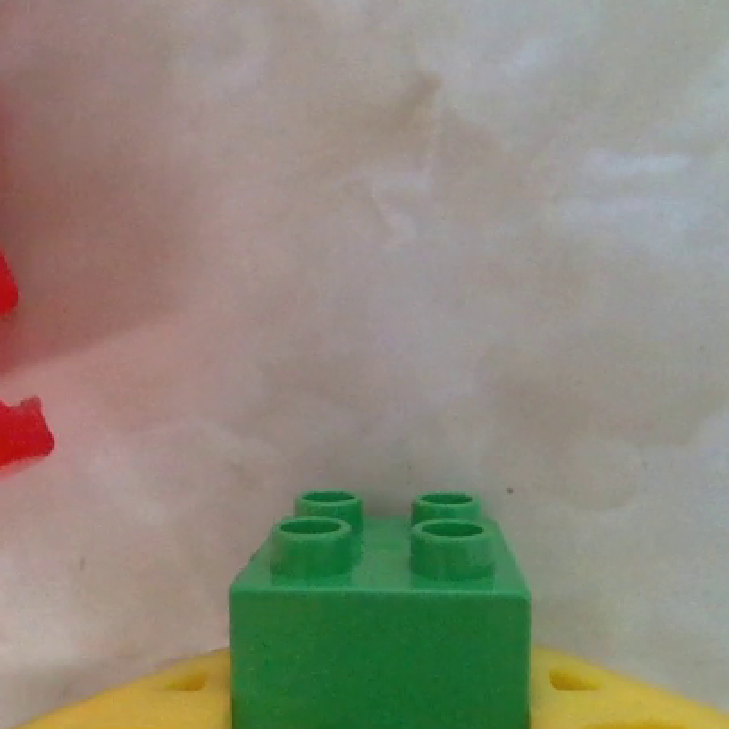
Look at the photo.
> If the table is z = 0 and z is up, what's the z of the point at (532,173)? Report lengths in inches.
about 0.0 inches
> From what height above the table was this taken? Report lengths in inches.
about 4.1 inches
